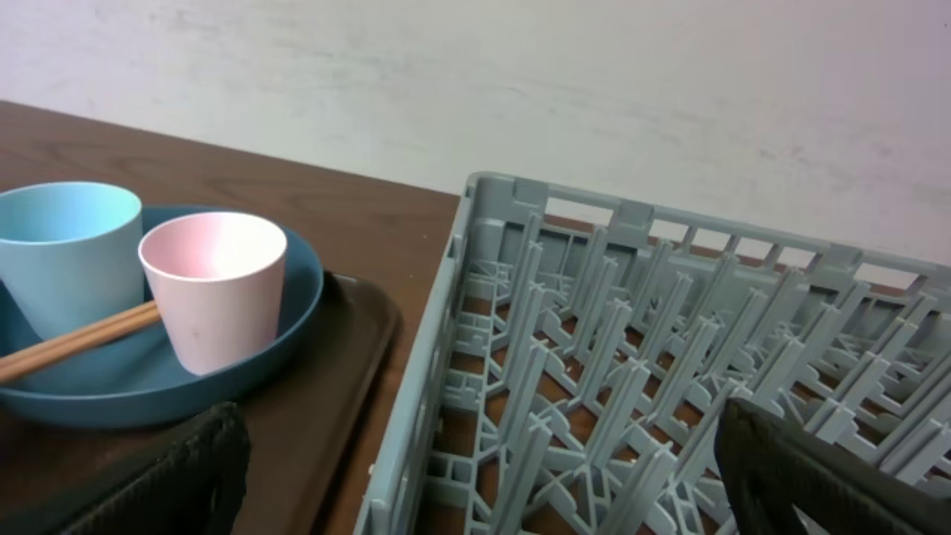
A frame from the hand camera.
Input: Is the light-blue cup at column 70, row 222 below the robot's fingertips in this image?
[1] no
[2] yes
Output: [1] no
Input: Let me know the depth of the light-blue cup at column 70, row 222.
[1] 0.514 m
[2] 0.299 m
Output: [2] 0.299 m
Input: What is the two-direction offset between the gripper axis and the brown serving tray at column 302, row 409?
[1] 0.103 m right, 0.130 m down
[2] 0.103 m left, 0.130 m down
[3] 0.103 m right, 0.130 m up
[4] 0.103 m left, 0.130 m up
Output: [2] 0.103 m left, 0.130 m down
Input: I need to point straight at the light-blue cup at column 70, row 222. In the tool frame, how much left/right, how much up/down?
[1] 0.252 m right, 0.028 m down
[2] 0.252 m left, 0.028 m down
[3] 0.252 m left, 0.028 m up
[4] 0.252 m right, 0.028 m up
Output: [2] 0.252 m left, 0.028 m down
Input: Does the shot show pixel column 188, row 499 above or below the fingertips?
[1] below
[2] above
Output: [1] below
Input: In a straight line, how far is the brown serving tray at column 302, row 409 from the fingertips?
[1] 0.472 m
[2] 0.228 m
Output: [2] 0.228 m
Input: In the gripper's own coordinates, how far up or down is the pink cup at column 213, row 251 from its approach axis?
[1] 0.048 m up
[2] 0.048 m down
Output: [2] 0.048 m down
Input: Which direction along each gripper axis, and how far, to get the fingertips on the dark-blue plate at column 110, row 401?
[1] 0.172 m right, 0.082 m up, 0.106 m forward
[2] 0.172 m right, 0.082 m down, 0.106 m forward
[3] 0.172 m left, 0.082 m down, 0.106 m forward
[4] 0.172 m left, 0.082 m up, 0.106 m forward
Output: [3] 0.172 m left, 0.082 m down, 0.106 m forward
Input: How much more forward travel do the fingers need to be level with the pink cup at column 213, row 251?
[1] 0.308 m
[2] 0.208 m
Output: [2] 0.208 m
